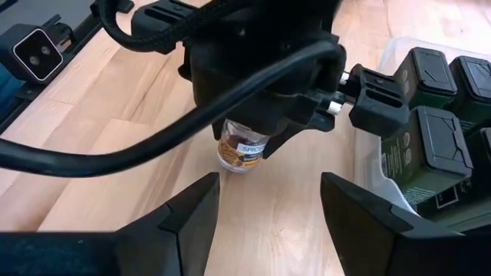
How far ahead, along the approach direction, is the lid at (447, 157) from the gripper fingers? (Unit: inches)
About 2.1 inches.
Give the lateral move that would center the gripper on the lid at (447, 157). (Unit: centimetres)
Right: 12.5 centimetres.
